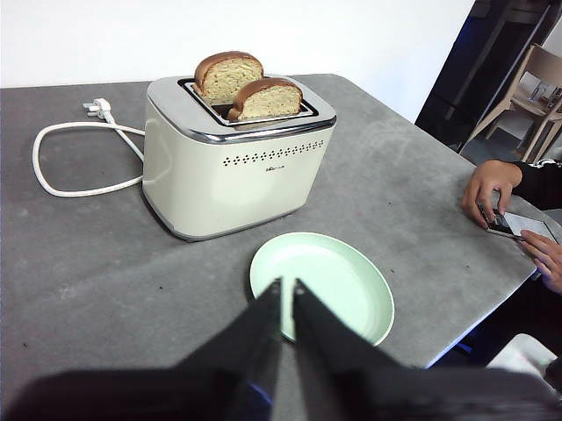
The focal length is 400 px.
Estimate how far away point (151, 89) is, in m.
0.493
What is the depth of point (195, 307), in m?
0.482
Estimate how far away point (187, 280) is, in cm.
50.9
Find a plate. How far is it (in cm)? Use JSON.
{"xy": [336, 272], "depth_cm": 58.2}
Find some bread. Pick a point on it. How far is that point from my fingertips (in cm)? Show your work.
Where the fingertips would meet: at (287, 291), depth ≈ 13.3 cm
Bread: at (221, 74), depth ≈ 51.6 cm
Forward = object depth − fingertip depth = 51.6 − 13.3 = 38.3 cm
Right of the fingertips ≈ -8.5 cm
Down from the fingertips ≈ -20.3 cm
Straight-line distance = √(forward² + right² + down²) = √(38.3² + (-8.5)² + (-20.3)²) = 44.2 cm
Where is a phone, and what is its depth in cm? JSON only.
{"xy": [507, 224], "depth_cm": 82.3}
